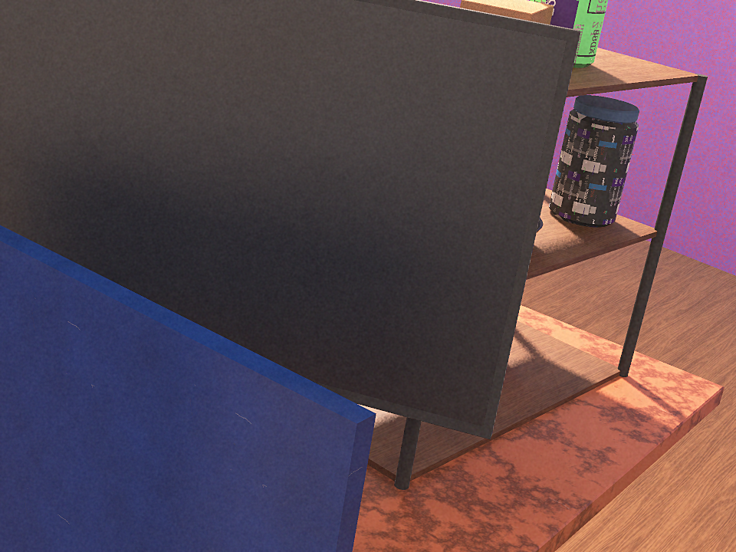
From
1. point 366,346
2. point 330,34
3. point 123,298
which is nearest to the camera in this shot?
point 123,298

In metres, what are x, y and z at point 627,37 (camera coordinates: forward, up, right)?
(4.485, 0.989, 1.075)

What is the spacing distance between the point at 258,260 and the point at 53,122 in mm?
233

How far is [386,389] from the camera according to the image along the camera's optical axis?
101.1 centimetres

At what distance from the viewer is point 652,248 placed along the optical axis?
4.577 feet

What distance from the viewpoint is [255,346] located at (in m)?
1.033

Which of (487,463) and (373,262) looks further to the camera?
(487,463)

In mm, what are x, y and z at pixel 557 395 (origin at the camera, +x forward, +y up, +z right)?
(1363, -150, 239)

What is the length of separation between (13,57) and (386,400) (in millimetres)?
470

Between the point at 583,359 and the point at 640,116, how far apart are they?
3.235m

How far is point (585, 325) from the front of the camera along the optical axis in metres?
3.609

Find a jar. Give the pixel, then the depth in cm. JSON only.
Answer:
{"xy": [594, 161], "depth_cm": 132.2}

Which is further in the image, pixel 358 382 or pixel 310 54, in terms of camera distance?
pixel 358 382

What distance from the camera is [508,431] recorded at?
127.2 cm

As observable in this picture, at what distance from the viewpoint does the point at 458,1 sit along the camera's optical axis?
5.069 meters

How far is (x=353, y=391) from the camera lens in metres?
1.021

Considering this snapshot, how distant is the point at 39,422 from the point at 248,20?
37.8 centimetres

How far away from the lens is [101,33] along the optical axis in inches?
38.22
